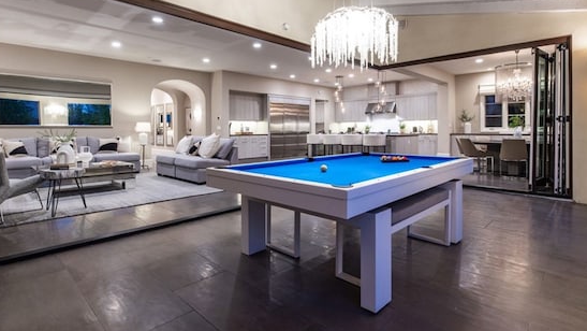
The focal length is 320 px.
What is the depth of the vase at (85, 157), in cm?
528.7
